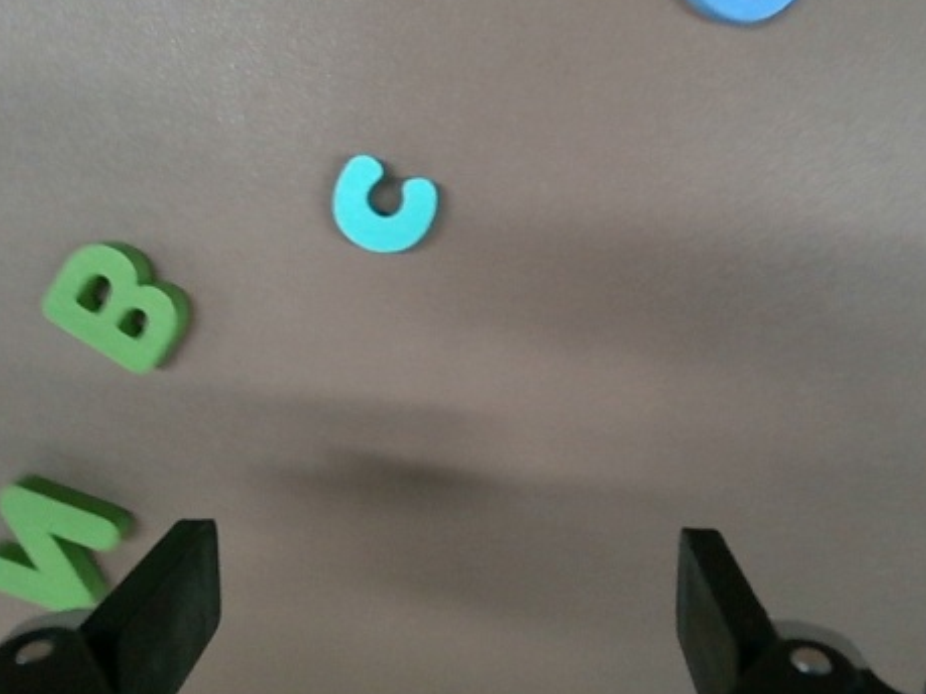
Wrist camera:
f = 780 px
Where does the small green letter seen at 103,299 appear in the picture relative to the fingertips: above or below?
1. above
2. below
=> 1. above
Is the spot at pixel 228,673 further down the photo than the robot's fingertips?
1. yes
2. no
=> 1. yes
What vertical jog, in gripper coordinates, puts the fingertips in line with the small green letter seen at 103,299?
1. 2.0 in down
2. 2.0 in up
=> 2. 2.0 in up
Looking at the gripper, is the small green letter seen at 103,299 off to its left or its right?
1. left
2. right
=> 1. left
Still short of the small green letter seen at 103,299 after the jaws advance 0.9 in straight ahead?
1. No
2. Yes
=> 2. Yes
